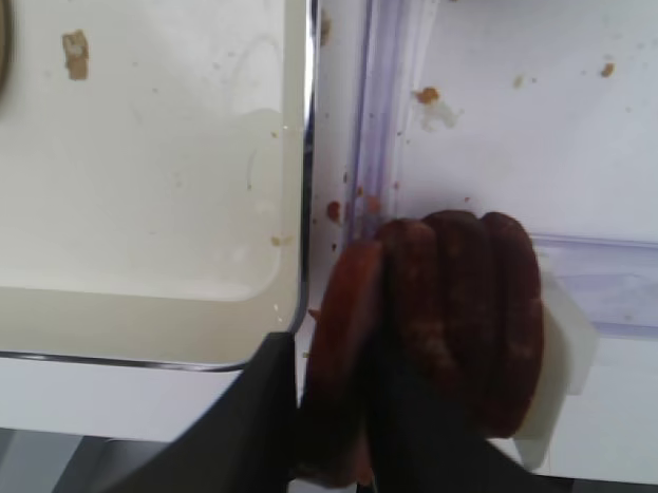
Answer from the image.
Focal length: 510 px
(1) How far apart are the spot at x=307, y=83 and the spot at x=261, y=178 in real space, point to point?
Solution: approximately 4.1 centimeters
(2) Range to the spot at x=261, y=178?
Solution: approximately 15.9 centimeters
(3) How far away does the tray at x=151, y=185 sit from the point where this was shot?
Solution: approximately 16.2 centimeters
(4) I'd like the distance from the camera to the spot at x=630, y=319.
Solution: approximately 17.6 centimeters
(5) Quick check: how far is the spot at x=630, y=319 from the tray at x=151, y=185?
Solution: approximately 16.4 centimeters
